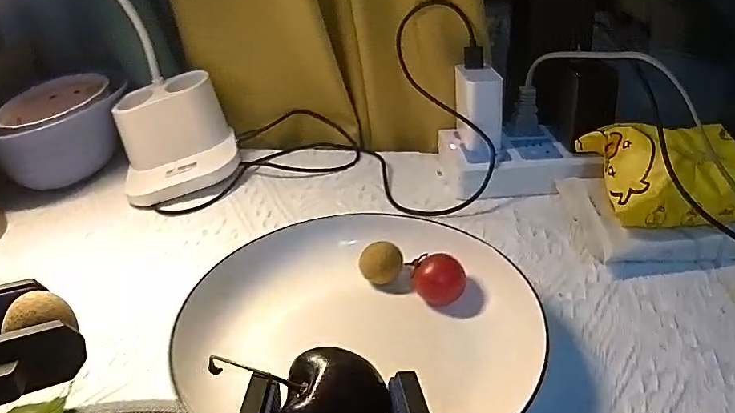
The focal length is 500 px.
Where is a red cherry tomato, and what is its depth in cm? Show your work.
Location: (439, 278)
Endpoints: (427, 254), (451, 303)
Span in the image = √((451 − 427)² + (303 − 254)²) = 55 px
Actual span ≈ 2.9 cm
Depth = focal length × actual span / span in the image = 500 × 2.9 / 55 = 26.4 cm
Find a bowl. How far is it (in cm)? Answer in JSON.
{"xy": [54, 134], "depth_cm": 35.9}
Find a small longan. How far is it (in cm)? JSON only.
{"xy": [381, 262], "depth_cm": 27.2}
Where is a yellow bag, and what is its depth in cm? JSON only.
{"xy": [706, 167], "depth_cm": 24.6}
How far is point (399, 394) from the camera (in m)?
0.110
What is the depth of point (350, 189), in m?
0.381
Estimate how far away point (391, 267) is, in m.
0.273
